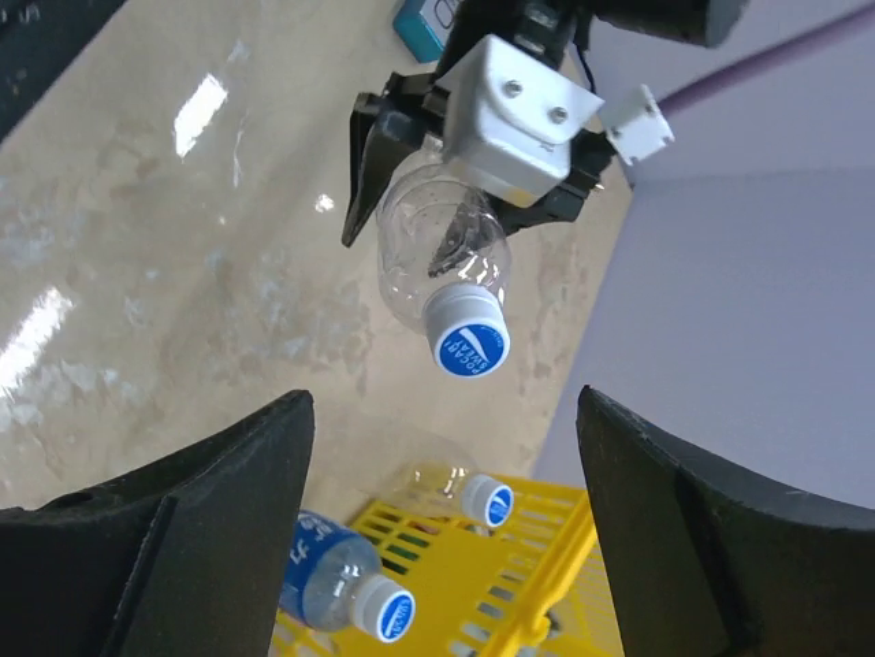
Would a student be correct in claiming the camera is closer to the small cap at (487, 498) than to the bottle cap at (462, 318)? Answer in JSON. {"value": "no"}
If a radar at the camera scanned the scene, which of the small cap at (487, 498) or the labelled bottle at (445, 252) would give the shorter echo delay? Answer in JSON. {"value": "the labelled bottle"}
